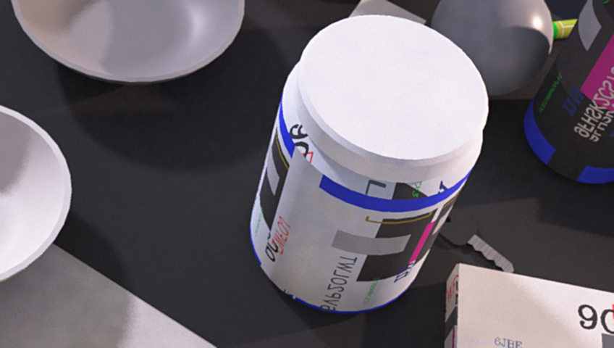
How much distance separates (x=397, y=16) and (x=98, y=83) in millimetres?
164

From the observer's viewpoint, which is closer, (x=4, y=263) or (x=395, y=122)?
(x=395, y=122)

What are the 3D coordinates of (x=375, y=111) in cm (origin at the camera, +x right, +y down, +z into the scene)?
(2.7, -2.5, 42.7)

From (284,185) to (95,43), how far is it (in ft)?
0.570

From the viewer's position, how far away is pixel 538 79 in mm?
626

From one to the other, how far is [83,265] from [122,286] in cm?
2.1

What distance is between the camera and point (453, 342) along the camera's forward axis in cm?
49.6

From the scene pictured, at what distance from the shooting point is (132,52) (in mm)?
577

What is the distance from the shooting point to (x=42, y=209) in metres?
0.500

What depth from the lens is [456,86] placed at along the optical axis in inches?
17.44

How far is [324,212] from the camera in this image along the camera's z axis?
446 millimetres

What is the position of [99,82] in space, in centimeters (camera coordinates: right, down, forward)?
(-10.9, -4.8, 56.6)

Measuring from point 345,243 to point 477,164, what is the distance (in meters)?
0.149

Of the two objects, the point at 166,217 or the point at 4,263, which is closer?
the point at 4,263

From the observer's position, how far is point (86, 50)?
572 mm

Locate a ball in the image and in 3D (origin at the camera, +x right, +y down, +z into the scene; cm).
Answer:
(499,38), at (10.0, -7.0, 56.0)

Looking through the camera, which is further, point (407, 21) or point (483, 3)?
point (483, 3)

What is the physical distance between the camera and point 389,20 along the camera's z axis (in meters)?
0.458
